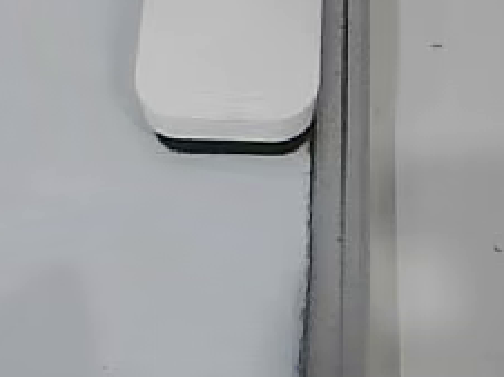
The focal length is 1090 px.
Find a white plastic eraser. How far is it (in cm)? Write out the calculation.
Pixel: (230, 32)
Endpoints: (145, 0), (319, 6)
Apparent span = sqrt((319 - 145)^2 + (6 - 0)^2) = 174 px
Real span: about 6.1 cm
Depth = focal length * real span / apparent span = 1090 * 6.1 / 174 = 38.2 cm
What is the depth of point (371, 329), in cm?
33.4
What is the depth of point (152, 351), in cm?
32.5
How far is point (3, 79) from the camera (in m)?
0.39
